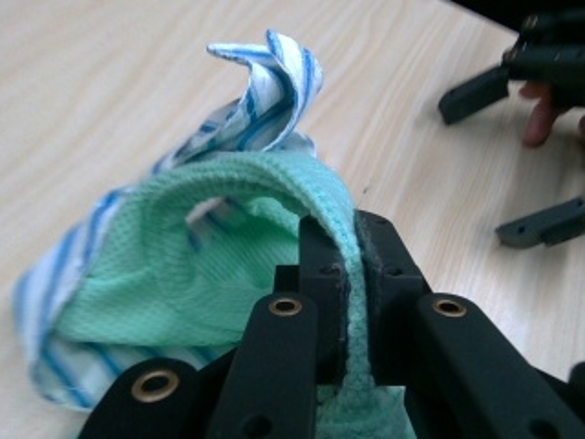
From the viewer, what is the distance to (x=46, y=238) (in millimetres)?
170

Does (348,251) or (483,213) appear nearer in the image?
(348,251)

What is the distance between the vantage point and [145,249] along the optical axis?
0.132 metres

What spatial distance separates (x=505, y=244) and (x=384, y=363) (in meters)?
0.157

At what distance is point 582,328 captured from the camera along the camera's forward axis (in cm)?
18.7

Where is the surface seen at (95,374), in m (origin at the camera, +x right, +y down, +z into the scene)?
(-0.061, 0.048, 0.125)

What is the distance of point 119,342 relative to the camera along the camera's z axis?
5.01 inches

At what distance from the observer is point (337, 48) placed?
0.270 metres

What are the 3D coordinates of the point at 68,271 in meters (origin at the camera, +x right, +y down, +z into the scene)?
(-0.074, 0.017, 0.132)

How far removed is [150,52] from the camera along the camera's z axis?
239 millimetres

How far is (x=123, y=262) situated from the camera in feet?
0.433

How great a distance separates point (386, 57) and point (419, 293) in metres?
0.236

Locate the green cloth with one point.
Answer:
(222, 266)

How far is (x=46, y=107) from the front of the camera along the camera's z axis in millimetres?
206

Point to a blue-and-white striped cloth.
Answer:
(262, 86)

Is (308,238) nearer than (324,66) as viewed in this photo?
Yes

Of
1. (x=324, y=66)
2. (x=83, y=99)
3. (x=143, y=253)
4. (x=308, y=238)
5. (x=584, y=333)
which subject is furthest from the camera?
(x=324, y=66)

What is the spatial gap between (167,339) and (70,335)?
0.094 feet

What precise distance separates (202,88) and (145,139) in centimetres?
4.9
